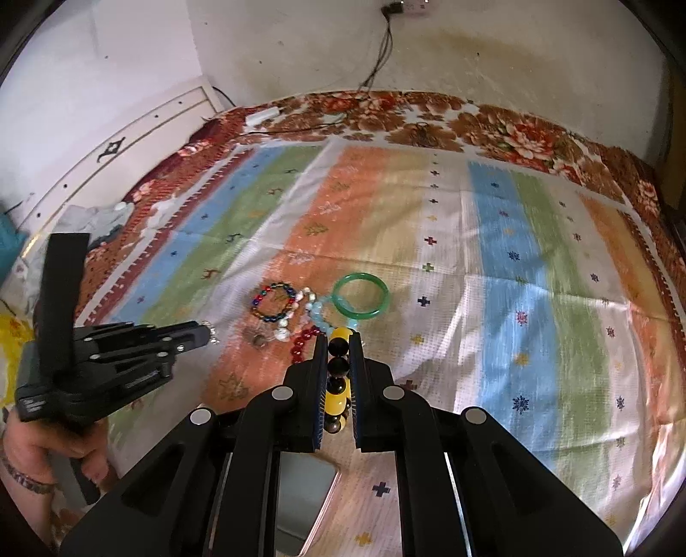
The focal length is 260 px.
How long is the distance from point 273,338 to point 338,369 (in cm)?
22.6

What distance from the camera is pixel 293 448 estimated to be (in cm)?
6.4

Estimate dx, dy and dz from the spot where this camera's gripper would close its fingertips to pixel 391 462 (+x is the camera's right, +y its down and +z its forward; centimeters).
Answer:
(4.7, 13.9, 7.8)

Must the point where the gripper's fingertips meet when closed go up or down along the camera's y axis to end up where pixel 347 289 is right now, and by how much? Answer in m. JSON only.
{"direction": "up", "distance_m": 0.025}

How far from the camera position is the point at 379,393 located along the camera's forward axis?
77 mm

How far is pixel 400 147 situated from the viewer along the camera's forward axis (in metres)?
0.630

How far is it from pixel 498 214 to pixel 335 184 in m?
0.339

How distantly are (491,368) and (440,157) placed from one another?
52.8 centimetres

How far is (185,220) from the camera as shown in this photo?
521mm

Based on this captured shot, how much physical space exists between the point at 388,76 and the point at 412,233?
767 mm

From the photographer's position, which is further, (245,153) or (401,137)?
(245,153)

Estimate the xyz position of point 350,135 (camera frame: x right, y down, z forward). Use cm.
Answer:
(2.4, -43.7, 70.7)

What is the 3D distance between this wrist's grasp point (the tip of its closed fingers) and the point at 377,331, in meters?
0.189

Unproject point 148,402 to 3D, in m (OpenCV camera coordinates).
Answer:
(-0.262, 0.164, 0.257)

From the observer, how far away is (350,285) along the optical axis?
362 millimetres

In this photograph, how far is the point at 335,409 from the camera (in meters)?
0.117

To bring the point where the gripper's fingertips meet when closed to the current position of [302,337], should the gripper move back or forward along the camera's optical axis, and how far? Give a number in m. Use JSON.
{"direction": "forward", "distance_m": 0.186}

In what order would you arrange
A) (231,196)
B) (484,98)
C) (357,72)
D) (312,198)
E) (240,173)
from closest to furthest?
(312,198)
(231,196)
(240,173)
(484,98)
(357,72)

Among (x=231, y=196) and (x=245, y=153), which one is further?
(x=245, y=153)

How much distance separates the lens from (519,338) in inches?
10.86

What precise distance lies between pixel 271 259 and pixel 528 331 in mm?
393

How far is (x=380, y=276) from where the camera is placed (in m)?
0.364

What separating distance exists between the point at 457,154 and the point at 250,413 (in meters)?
0.730

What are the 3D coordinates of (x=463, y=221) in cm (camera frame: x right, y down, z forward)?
(21.3, -10.4, 42.0)

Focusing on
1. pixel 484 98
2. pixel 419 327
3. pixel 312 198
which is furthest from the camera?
pixel 484 98

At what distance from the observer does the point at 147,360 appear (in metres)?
0.127

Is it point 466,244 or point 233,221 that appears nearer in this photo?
point 466,244
